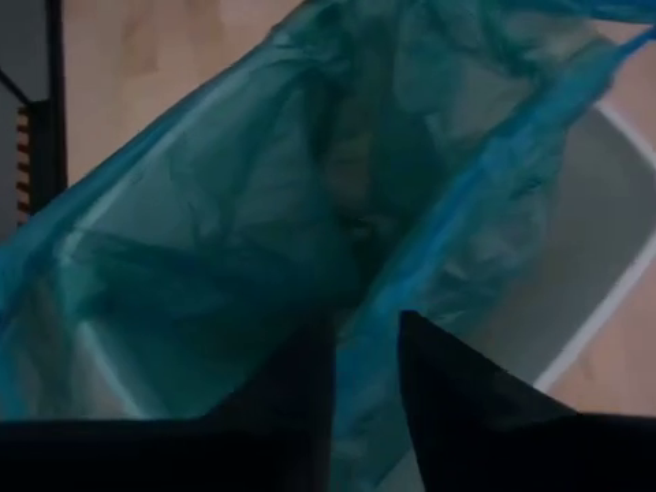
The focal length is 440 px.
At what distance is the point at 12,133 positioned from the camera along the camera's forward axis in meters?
1.300

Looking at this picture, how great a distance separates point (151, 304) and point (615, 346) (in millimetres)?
435

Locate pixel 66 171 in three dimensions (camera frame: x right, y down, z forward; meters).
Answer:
(-0.307, -0.087, 0.511)

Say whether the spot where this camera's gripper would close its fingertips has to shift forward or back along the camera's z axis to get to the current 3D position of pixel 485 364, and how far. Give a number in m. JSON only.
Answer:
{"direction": "back", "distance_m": 0.035}

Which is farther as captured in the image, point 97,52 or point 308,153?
point 97,52

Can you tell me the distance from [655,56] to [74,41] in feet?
2.255

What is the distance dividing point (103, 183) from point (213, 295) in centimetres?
7.6

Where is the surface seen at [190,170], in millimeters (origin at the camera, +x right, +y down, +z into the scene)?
(-63, -35, 204)

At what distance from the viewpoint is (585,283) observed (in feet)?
0.611

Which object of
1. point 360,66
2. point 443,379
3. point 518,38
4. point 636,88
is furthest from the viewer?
point 636,88

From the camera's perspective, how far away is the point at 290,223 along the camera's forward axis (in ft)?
0.773

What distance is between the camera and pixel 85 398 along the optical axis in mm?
186

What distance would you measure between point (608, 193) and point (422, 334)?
15.3cm

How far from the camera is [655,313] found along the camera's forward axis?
44.0cm

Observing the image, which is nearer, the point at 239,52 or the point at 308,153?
the point at 308,153

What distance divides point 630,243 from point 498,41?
3.91 inches

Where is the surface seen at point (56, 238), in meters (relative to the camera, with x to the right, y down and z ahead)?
(-0.117, -0.003, 0.188)

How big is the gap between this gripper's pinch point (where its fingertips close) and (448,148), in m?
0.130

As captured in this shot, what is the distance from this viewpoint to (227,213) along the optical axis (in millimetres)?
218

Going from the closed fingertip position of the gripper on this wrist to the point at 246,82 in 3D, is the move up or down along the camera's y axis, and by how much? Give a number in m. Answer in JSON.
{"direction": "up", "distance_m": 0.095}

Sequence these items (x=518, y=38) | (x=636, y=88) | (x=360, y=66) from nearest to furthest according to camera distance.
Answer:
(x=518, y=38) < (x=360, y=66) < (x=636, y=88)

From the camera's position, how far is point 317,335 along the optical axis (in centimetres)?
8.6

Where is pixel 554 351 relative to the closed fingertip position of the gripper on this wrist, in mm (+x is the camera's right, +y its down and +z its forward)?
(78, 22, 61)

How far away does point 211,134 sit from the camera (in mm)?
204

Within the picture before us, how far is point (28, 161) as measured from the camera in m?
1.256

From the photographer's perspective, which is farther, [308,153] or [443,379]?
[308,153]

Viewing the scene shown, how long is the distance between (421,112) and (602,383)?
365 millimetres
